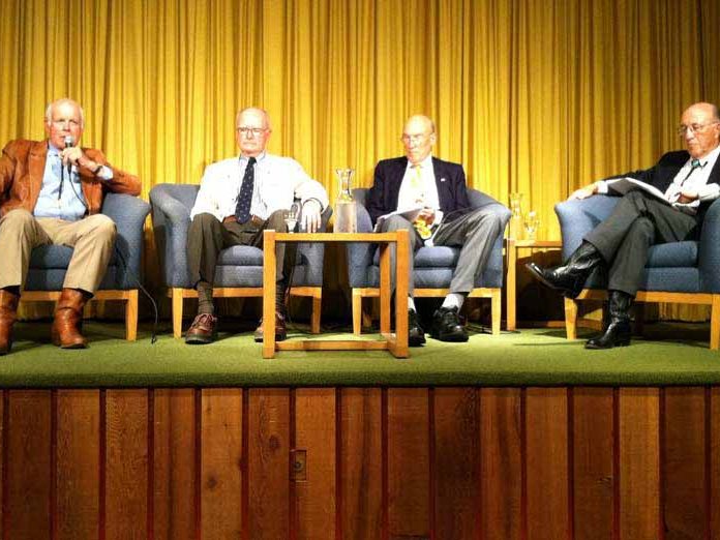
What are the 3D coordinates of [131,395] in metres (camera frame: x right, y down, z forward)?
(-0.68, 0.37, 2.13)

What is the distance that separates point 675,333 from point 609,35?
6.49 ft

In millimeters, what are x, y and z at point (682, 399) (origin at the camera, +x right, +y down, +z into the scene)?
(980, 395, 2236)

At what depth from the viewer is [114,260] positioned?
3.16 m

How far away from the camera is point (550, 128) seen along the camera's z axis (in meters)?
4.56

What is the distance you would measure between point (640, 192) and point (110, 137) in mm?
2960

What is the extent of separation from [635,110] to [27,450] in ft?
13.1

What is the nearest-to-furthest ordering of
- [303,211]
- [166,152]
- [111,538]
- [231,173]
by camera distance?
[111,538] < [303,211] < [231,173] < [166,152]

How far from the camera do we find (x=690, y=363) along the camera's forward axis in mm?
2417

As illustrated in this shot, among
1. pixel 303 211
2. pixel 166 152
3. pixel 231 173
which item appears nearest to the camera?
pixel 303 211

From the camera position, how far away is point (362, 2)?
4.40m

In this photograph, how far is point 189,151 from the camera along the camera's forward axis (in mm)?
4351

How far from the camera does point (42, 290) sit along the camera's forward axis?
9.89 ft

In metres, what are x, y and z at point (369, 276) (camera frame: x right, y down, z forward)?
(0.05, 0.03, 3.44)

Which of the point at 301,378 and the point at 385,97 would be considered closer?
the point at 301,378

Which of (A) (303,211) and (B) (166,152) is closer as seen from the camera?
(A) (303,211)

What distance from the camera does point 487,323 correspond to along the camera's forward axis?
168 inches

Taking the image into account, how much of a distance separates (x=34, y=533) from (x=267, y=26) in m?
3.21

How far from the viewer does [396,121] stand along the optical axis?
175 inches

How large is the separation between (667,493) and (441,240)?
167cm

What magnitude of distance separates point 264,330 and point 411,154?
66.1 inches

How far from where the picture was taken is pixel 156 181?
4.33 m

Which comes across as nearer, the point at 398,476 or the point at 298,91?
the point at 398,476
